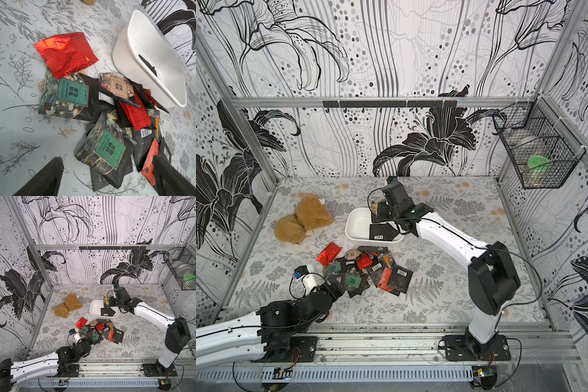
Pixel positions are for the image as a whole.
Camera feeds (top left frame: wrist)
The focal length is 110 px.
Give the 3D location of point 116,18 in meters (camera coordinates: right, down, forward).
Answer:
(0.055, -0.217, 0.320)

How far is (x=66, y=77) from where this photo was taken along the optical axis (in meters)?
0.180

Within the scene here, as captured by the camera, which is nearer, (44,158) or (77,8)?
(44,158)

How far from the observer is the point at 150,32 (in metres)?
0.300

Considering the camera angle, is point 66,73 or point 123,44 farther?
point 123,44

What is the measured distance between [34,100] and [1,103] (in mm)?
31

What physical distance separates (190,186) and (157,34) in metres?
0.343

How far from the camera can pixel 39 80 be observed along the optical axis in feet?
0.527

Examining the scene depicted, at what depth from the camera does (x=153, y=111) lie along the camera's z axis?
0.262 m

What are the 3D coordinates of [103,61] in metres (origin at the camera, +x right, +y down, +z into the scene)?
(0.012, -0.074, 0.241)

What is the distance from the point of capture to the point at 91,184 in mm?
160

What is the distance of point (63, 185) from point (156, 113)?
9.28 inches

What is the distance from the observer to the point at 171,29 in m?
0.520

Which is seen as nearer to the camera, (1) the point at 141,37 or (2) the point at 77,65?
(2) the point at 77,65

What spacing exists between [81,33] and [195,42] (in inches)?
25.72

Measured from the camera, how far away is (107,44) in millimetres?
264

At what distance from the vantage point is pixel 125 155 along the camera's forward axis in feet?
0.611
